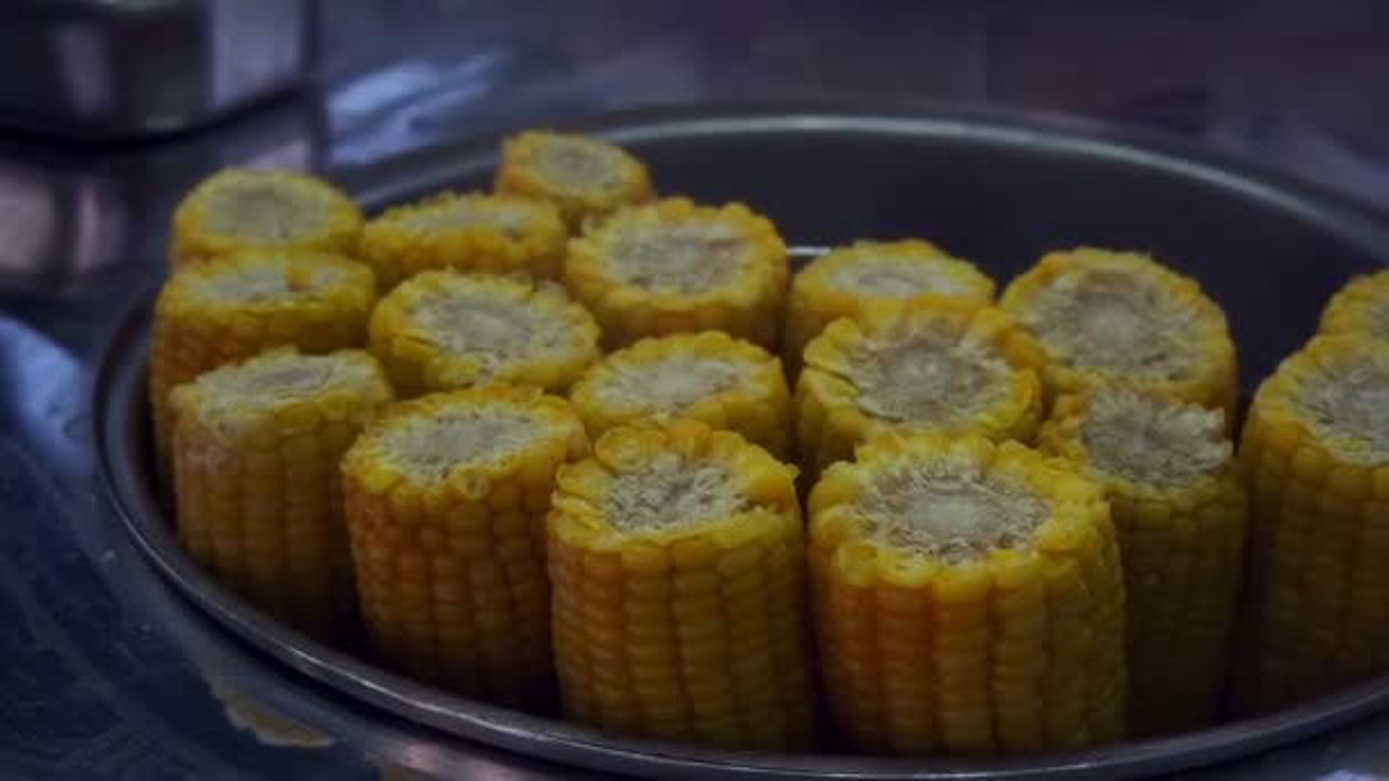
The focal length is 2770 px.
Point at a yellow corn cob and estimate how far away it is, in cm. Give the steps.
Location: (1163, 542)
Edges: (1136, 391), (1200, 725)
Size in the image = √((1200 − 1136)² + (725 − 391)²) = 340 px
Physical size ≈ 7.6 cm
Distance = focal length × physical size / size in the image = 2770 × 7.6 / 340 = 61.9 cm
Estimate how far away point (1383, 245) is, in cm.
77.5
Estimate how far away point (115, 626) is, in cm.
62.5
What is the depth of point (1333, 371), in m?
0.631
